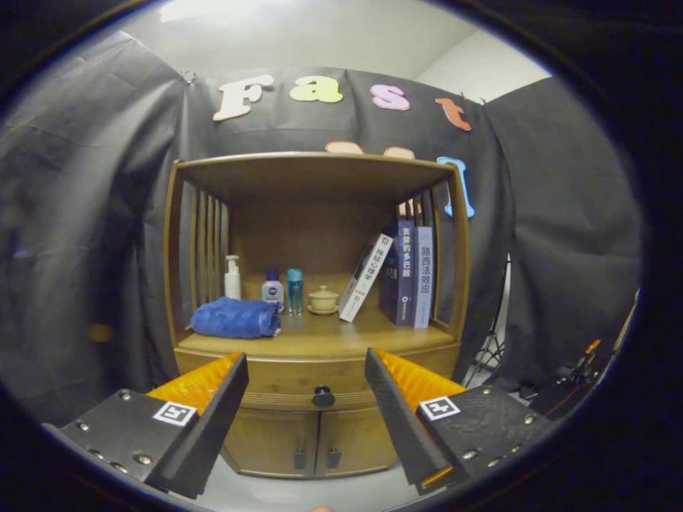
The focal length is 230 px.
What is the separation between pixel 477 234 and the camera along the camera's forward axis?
2.815 feet

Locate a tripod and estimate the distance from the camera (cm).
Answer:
(490, 348), 106.8 cm

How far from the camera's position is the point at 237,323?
14.92 inches

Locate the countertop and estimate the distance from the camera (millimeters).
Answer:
(338, 335), 450 millimeters

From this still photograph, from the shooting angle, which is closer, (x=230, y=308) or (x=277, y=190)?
(x=230, y=308)

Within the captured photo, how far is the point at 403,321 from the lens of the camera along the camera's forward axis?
505 millimetres

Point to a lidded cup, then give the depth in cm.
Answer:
(323, 299), 59.0 cm

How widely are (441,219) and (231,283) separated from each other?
770 millimetres

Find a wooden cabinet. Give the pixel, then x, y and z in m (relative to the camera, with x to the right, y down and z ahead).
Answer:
(316, 213), at (-0.075, -0.149, 0.700)

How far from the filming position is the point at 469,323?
0.90 meters

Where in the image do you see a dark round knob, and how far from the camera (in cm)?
[323,397], 30.9 cm

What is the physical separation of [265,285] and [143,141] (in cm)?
75.2

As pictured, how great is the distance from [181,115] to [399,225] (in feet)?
3.42

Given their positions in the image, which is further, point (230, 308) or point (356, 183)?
point (356, 183)

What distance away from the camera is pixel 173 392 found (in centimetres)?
6.7

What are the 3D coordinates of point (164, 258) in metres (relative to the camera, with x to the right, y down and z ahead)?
(-0.289, 0.002, 0.305)

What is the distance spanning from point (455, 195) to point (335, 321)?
421 millimetres

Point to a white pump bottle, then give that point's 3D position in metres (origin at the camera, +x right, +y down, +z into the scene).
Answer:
(232, 277), at (-0.279, 0.063, 0.550)

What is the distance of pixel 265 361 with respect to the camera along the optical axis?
324 mm

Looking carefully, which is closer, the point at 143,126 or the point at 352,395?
the point at 352,395

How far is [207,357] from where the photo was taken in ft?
1.00

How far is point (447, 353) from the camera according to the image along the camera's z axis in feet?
1.24

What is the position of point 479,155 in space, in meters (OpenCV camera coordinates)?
(0.725, -0.585, 0.928)
